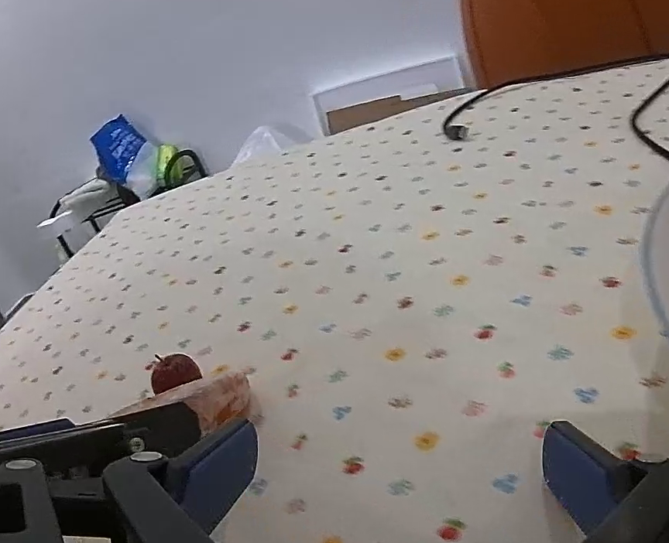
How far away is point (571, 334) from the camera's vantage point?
0.197 meters

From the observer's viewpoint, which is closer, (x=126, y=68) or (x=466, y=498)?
(x=466, y=498)

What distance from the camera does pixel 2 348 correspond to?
408 mm

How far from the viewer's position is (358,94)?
166.0 centimetres

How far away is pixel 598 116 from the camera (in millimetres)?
360

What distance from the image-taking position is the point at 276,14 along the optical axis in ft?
5.271

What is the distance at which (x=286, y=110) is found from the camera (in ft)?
5.796

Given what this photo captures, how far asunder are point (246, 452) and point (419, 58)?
5.327 feet

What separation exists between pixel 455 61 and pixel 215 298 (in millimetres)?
1415

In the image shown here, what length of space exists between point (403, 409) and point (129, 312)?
231mm

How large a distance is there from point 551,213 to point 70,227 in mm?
1974

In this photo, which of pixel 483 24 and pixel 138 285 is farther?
pixel 483 24

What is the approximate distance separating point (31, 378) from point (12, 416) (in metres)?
0.037

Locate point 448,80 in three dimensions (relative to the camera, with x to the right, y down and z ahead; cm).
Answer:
(31.6, -54.7, 157.1)

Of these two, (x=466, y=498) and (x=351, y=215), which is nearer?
(x=466, y=498)

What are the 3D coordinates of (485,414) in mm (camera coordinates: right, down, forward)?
(49, 47, 182)

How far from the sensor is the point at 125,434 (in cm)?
14.4

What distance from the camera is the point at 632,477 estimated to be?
3.36 inches

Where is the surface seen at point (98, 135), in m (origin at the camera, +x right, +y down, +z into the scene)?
(-0.771, -0.439, 1.739)

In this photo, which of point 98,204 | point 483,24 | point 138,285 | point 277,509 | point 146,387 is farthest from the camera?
point 98,204

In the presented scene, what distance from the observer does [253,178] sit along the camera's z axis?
50.6 cm

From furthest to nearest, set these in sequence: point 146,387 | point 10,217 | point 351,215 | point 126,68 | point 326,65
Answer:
1. point 10,217
2. point 126,68
3. point 326,65
4. point 351,215
5. point 146,387

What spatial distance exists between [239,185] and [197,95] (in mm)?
1439
